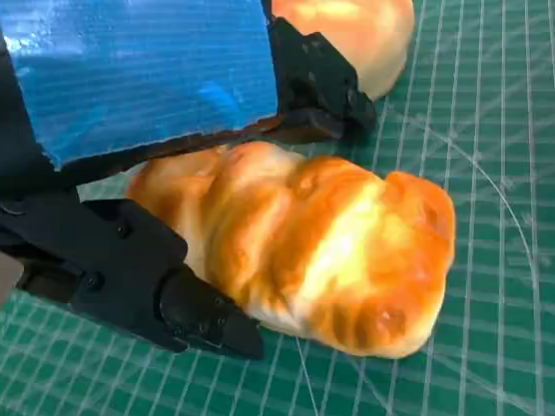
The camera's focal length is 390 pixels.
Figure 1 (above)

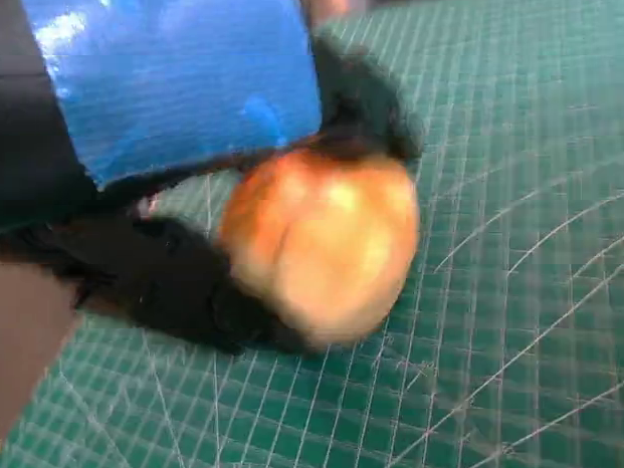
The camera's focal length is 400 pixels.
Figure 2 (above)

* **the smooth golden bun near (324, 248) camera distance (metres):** 0.12
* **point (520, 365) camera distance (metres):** 0.12
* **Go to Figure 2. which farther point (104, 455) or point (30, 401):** point (30, 401)
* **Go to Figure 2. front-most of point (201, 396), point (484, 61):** point (201, 396)
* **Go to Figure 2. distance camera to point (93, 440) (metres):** 0.16
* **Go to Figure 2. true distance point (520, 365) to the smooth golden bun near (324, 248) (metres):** 0.07
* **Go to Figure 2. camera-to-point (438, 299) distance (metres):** 0.15
